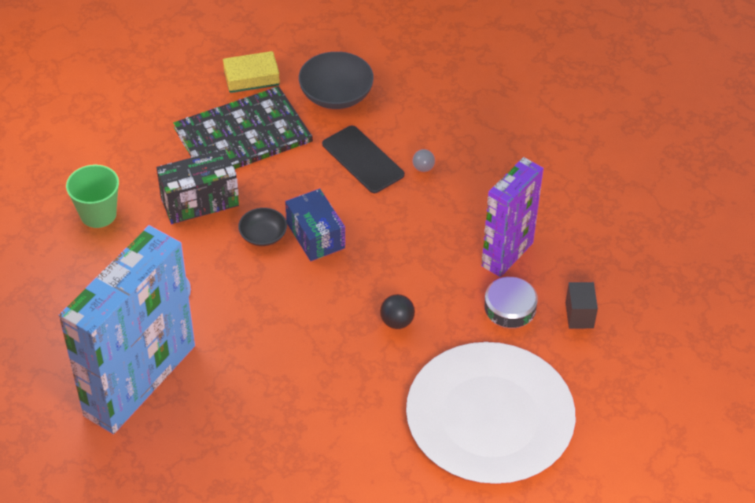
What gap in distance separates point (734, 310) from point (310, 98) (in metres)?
0.838

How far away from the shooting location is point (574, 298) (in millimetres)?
2476

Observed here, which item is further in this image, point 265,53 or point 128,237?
point 265,53

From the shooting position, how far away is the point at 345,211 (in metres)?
2.660

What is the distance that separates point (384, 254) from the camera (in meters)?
2.599

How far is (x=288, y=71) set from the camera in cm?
288.1

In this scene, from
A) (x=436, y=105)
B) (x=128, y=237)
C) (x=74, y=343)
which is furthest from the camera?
(x=436, y=105)

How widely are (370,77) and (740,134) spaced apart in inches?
26.74

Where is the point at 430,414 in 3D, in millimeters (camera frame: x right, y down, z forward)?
(82, 252, 2382)

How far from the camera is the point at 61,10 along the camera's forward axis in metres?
2.982

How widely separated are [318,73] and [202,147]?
27.6 cm

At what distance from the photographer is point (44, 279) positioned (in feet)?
8.387

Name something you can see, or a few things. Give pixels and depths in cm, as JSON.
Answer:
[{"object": "box", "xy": [511, 216], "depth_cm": 246.5}, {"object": "bowl", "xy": [263, 226], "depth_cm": 263.0}]

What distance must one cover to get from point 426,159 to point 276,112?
0.301 m

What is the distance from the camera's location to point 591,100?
111.76 inches

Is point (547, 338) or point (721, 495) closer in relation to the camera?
point (721, 495)

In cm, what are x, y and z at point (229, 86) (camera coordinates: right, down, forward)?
(-27.1, -30.3, 282.7)

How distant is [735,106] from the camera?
9.297ft
